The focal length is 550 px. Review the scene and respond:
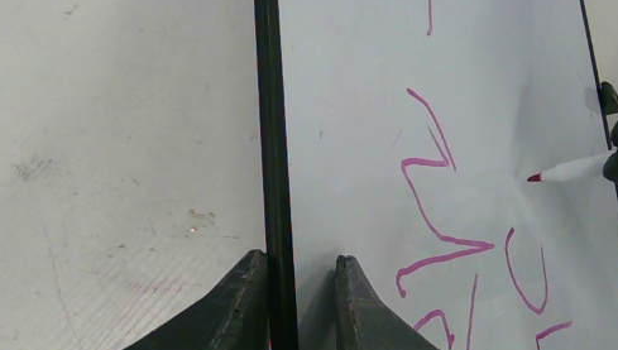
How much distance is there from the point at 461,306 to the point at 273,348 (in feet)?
0.274

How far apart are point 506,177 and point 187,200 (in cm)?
18.2

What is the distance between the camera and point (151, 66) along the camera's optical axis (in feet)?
1.120

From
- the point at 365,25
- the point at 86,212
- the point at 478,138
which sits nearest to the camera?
the point at 365,25

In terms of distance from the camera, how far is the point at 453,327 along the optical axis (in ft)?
0.589

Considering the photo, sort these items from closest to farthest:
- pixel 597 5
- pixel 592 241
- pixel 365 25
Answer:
pixel 365 25 → pixel 592 241 → pixel 597 5

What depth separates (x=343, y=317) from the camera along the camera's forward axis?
0.103 metres

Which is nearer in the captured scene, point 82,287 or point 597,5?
point 82,287

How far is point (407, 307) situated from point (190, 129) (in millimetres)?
211

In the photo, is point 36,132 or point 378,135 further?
point 36,132

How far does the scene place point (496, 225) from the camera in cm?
21.4

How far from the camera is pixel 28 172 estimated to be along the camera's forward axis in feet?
1.011

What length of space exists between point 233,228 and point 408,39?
16.9 cm

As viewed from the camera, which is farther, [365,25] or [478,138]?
[478,138]

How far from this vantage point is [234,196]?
1.082 ft

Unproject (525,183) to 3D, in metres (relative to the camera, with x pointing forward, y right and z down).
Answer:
(0.240, 0.096, 0.004)

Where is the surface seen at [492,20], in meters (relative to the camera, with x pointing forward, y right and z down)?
(0.252, 0.084, -0.070)

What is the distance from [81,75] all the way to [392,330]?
29.5 centimetres

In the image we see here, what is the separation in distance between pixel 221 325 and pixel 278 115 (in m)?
0.069

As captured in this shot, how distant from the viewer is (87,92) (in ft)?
1.075

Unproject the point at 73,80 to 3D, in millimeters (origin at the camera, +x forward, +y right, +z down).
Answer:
(328, -139, -56)

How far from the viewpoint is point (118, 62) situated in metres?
0.337

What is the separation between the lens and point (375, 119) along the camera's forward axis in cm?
17.6
